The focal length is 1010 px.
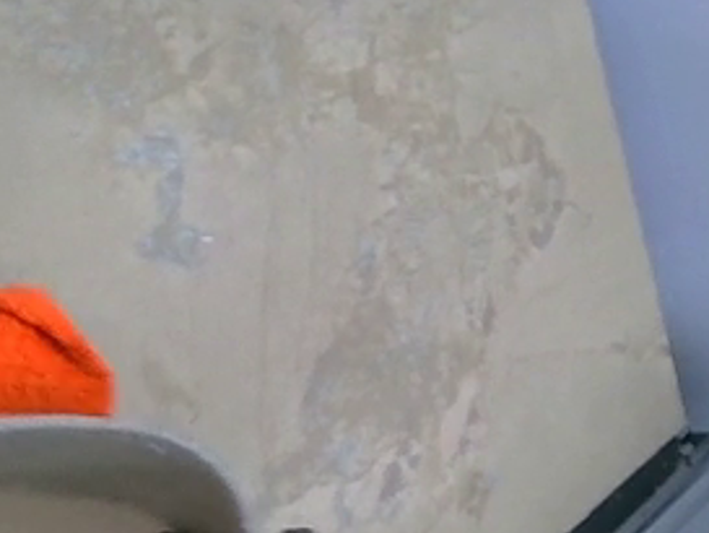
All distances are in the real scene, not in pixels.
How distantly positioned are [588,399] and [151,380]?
315mm

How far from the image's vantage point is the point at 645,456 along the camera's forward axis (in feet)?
2.189

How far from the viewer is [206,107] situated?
44.2cm

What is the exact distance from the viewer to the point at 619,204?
66.7cm

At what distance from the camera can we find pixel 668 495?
67.6cm

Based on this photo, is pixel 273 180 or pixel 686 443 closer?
pixel 273 180

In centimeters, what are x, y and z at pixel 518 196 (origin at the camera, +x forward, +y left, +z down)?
(59.1, -9.2, -3.9)

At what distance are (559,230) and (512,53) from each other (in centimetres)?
10.6

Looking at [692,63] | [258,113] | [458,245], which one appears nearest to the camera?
[258,113]

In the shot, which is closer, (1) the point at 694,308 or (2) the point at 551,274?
(2) the point at 551,274

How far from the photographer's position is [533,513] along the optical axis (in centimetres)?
57.8

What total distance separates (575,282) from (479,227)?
0.311ft

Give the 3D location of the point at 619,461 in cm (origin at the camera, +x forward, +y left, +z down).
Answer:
(64.6, -16.9, 12.5)

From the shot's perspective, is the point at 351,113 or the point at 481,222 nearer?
the point at 351,113

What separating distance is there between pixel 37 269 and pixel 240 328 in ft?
0.323

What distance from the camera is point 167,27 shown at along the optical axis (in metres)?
0.432

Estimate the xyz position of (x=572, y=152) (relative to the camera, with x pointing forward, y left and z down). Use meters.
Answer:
(0.632, -0.131, -0.068)

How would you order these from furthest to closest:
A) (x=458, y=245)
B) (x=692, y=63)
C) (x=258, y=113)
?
(x=692, y=63) → (x=458, y=245) → (x=258, y=113)

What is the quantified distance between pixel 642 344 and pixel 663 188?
0.111m

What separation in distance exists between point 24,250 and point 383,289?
7.55 inches

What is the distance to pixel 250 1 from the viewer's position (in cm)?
46.5

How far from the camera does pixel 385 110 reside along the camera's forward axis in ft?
1.708

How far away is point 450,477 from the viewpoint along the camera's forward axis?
0.531 m
